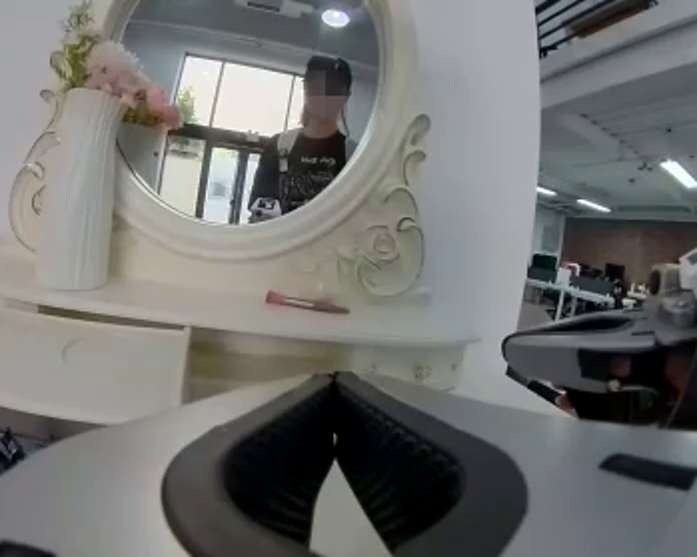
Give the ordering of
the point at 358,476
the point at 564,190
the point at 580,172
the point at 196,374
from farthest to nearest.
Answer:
the point at 564,190, the point at 580,172, the point at 196,374, the point at 358,476

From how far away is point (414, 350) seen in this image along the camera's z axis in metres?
0.38

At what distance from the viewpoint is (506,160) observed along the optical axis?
0.55 metres

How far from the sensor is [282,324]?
0.34 metres

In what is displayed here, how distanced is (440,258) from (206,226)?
381 millimetres

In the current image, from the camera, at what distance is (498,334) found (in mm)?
622

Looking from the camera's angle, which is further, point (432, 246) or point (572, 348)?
point (432, 246)

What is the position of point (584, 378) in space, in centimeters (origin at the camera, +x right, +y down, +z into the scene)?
(14.5, 6.6, 16.0)

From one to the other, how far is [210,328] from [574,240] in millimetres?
6785

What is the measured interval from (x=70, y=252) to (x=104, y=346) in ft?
0.45

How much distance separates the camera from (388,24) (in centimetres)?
39.6

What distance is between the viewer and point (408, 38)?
15.85 inches

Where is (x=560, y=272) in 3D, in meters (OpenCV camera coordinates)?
(3.920, -0.015, 5.006)

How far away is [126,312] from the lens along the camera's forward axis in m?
0.28

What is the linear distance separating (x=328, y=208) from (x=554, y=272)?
600.6 centimetres

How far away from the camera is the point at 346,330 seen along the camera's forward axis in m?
0.36

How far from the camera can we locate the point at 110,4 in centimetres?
25.6

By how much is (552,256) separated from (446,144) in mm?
5820

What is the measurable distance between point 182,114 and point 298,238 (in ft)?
0.86

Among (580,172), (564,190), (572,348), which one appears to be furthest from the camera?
(564,190)

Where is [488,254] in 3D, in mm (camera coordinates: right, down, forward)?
(275, -42, 565)

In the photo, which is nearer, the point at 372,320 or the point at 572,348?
the point at 572,348
